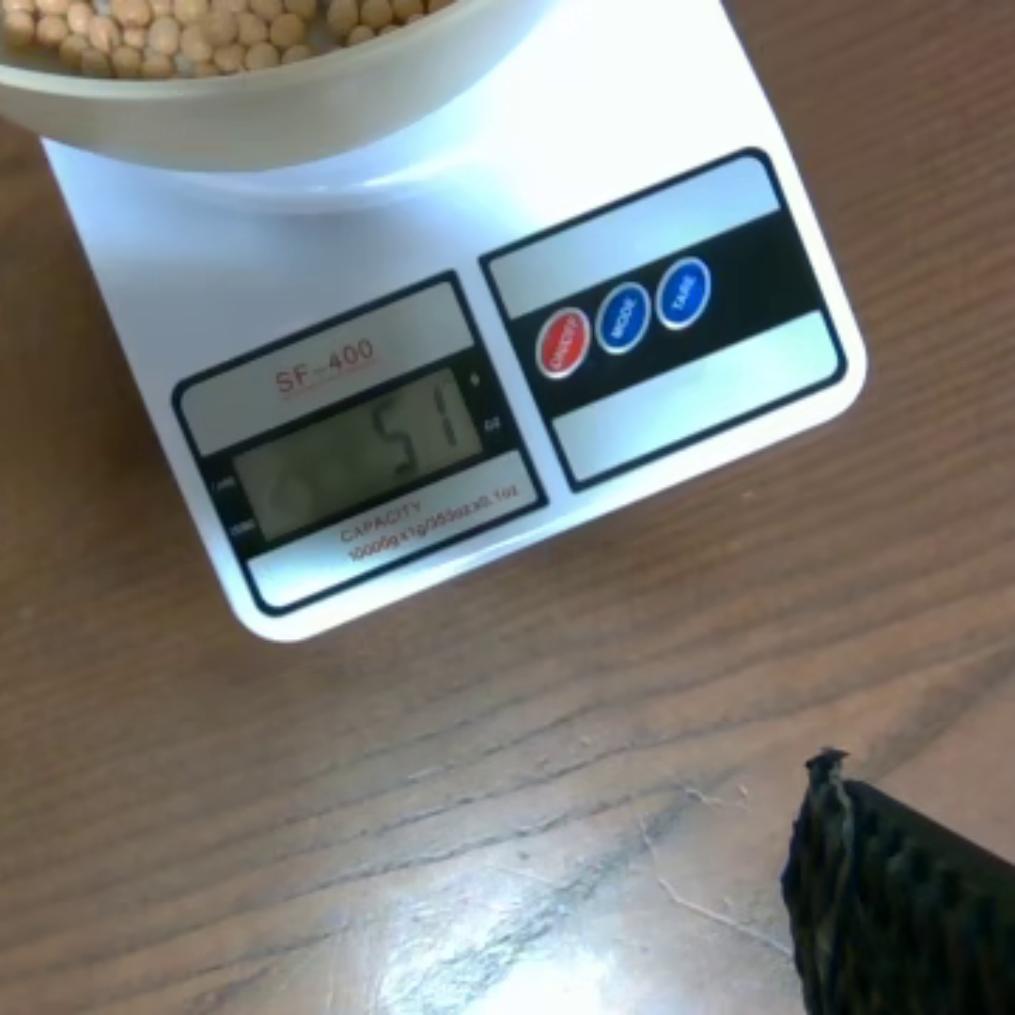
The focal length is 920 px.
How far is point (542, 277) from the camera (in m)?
0.198
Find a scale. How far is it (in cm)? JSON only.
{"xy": [486, 322], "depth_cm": 19.8}
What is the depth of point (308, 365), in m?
0.198
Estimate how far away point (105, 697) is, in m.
0.215
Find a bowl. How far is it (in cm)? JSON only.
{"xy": [291, 114], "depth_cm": 13.2}
